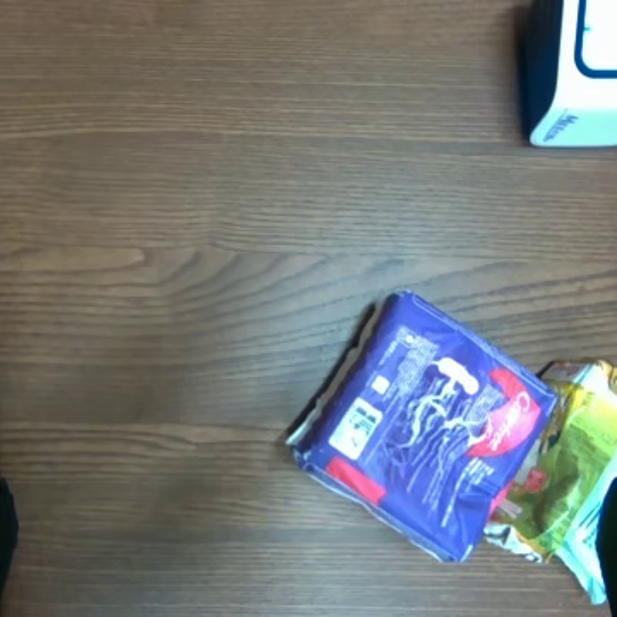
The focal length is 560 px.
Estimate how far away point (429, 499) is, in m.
0.335
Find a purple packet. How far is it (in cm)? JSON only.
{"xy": [415, 437], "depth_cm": 34.0}
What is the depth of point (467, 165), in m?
0.425
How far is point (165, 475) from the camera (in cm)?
38.5
